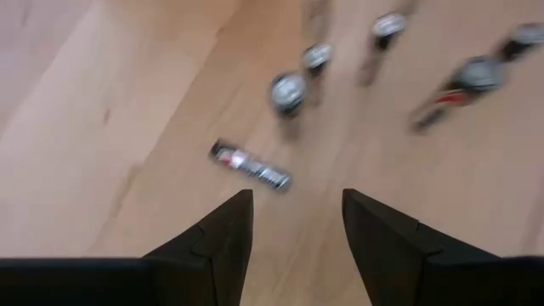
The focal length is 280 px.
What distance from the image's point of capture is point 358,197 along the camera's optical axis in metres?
0.097

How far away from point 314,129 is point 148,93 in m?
0.098

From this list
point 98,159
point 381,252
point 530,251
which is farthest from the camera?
point 98,159

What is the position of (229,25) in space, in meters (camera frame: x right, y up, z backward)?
(-0.027, 0.078, -0.165)

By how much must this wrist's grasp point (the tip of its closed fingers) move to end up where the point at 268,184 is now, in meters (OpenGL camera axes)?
(-0.013, 0.005, -0.032)

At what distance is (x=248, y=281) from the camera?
0.438 ft

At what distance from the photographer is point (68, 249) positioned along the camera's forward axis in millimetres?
145

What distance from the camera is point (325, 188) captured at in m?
0.140

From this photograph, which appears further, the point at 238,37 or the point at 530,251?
the point at 238,37

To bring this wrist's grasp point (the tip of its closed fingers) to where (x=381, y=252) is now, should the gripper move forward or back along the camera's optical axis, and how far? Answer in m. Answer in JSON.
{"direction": "back", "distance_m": 0.033}

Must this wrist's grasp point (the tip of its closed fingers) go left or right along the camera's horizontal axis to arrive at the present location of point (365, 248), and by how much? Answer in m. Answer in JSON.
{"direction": "right", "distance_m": 0.018}

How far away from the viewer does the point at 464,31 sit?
0.494 feet

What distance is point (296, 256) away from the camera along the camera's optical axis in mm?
134

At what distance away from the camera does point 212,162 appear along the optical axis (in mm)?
148

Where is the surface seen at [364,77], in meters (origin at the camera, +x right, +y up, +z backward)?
(0.048, 0.042, -0.146)

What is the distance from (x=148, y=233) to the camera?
143mm

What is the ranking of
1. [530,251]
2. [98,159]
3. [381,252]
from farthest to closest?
[98,159]
[530,251]
[381,252]

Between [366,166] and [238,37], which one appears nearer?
[366,166]

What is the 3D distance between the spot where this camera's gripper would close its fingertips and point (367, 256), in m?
0.033

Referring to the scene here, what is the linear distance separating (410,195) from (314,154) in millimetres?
52

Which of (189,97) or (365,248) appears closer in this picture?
(365,248)

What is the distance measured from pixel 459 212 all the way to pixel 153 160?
15.9 cm

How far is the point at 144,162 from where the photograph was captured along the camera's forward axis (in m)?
0.151

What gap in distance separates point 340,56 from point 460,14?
72mm

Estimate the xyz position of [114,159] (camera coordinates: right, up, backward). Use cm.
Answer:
(-9.0, -0.2, -15.3)

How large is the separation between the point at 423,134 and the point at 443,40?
5.7 cm

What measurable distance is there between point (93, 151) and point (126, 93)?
38 mm
